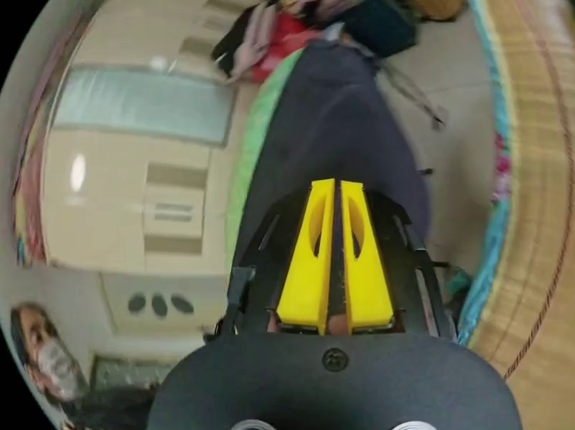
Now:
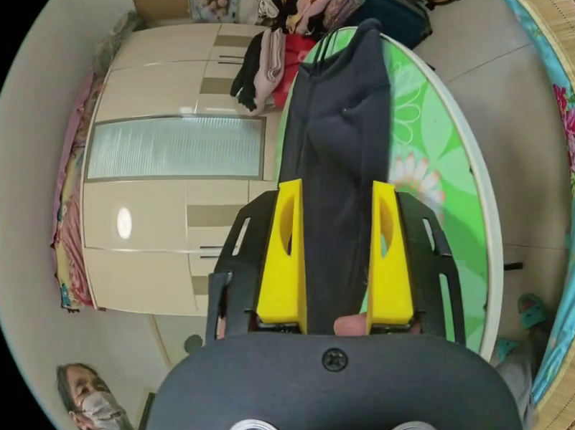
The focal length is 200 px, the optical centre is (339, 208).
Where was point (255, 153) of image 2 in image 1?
[222, 121]
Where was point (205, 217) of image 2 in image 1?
[164, 176]
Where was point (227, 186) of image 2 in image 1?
[190, 149]
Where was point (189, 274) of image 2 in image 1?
[141, 232]
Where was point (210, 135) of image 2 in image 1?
[182, 95]
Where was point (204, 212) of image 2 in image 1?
[163, 171]
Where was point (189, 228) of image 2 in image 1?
[147, 186]
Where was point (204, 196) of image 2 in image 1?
[166, 156]
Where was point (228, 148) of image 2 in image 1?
[197, 111]
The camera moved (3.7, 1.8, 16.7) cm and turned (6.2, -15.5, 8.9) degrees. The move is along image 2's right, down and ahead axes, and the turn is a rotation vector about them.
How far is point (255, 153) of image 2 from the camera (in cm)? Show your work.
In image 1: (222, 121)
Lens distortion: too large to triangulate
Depth ≈ 144.1 cm
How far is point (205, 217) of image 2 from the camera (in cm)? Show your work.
In image 1: (164, 176)
Lens distortion: too large to triangulate
Depth ≈ 130.3 cm
